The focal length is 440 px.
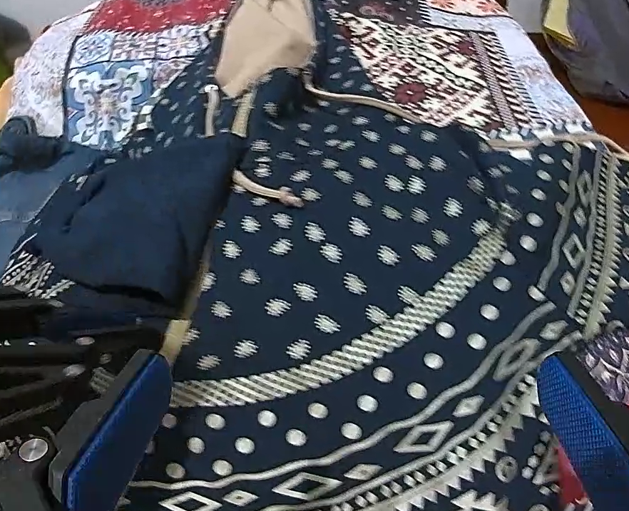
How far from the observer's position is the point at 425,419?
19.7 centimetres

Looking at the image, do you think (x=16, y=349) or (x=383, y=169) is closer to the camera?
(x=16, y=349)

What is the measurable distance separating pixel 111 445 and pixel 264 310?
16.9 centimetres

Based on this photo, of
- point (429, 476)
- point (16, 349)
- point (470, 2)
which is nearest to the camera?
point (16, 349)

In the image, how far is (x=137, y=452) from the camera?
0.09m

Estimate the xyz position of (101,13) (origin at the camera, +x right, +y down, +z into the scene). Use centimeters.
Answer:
(-34.8, -37.8, 56.7)

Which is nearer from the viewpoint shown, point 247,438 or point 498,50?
point 247,438

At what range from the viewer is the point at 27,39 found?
4.185 ft

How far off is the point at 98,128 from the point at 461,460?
0.57 meters

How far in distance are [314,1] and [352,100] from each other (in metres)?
0.20

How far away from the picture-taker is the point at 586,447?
0.276ft

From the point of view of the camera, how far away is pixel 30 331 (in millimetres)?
192

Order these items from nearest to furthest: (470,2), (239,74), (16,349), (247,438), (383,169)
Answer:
1. (16,349)
2. (247,438)
3. (383,169)
4. (239,74)
5. (470,2)

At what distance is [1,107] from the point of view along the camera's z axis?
50.8 cm

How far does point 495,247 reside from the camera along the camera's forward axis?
24.9 centimetres

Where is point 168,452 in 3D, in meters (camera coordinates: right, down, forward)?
(-0.076, 0.101, 0.201)

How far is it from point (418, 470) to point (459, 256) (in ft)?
0.42

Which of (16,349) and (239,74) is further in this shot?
(239,74)

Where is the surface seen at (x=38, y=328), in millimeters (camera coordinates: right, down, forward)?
(-143, 39, 195)

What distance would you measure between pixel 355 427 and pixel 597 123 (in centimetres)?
121.6

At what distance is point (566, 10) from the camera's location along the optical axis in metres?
1.00

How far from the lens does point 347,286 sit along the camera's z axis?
252 millimetres

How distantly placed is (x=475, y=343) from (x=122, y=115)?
52.5 centimetres
